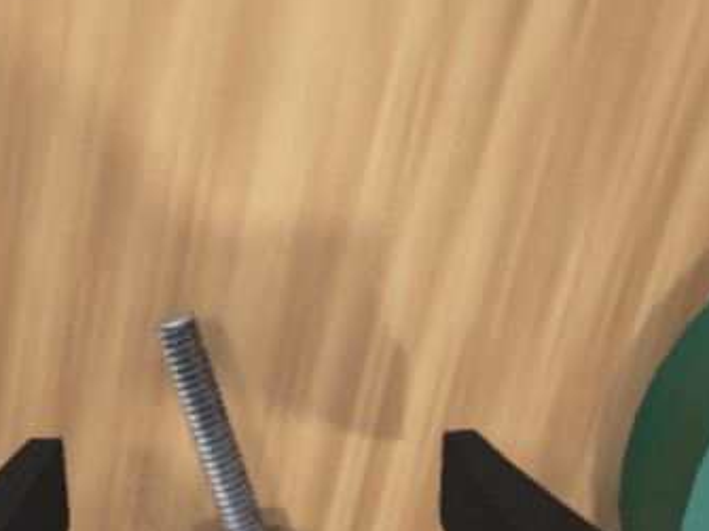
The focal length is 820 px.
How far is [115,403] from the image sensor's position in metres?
0.156

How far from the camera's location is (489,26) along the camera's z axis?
0.495 ft

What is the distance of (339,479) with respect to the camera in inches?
6.48

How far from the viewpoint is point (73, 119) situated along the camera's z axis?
14.5 centimetres

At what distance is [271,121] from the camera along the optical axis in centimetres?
14.9

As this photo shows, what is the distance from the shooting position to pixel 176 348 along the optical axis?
0.469ft

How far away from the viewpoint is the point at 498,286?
0.160 metres

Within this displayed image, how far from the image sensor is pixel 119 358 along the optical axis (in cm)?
15.4

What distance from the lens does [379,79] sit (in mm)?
150
